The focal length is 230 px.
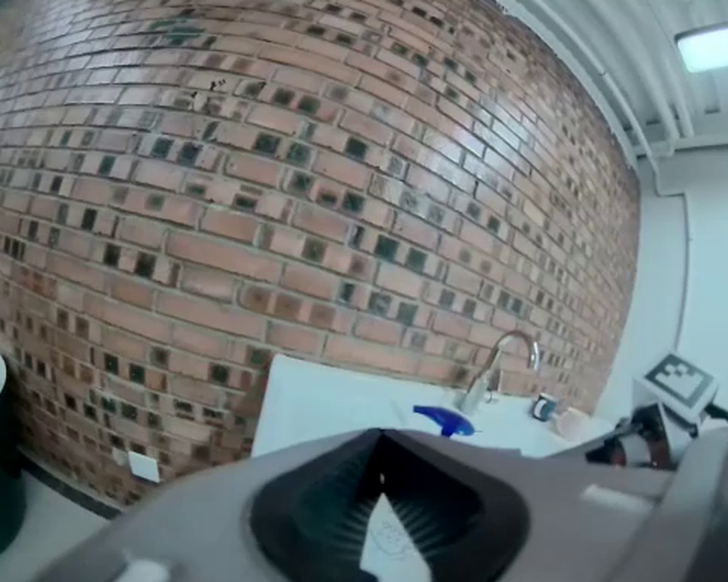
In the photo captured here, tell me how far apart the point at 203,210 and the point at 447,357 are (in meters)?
0.645

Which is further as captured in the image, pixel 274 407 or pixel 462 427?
pixel 274 407

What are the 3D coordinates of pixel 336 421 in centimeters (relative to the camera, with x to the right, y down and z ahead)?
(-5.0, 23.2, 36.5)

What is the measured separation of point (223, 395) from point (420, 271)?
20.43 inches

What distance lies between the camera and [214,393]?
1.354 ft

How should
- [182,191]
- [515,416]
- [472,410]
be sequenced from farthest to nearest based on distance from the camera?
[515,416] > [472,410] > [182,191]

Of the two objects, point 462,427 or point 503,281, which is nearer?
point 462,427

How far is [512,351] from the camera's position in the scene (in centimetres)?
62.3

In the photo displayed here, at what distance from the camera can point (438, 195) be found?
507 mm

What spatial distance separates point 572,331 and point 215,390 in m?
1.221

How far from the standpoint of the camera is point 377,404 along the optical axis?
444mm

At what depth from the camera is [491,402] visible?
23.24 inches

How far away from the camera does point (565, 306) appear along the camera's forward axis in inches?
27.08

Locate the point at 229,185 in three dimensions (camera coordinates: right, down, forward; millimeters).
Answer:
(-258, -210, 393)

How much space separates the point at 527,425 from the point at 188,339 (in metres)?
0.939

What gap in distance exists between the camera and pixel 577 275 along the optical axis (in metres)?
0.696

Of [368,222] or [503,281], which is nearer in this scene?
[368,222]

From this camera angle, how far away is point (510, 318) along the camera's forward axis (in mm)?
606

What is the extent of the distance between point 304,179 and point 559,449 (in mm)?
956

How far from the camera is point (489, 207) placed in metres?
0.549

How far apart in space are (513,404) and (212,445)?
2.944 feet

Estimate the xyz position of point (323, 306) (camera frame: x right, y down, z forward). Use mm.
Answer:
(-84, 30, 462)

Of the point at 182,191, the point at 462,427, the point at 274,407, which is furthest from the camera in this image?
the point at 182,191
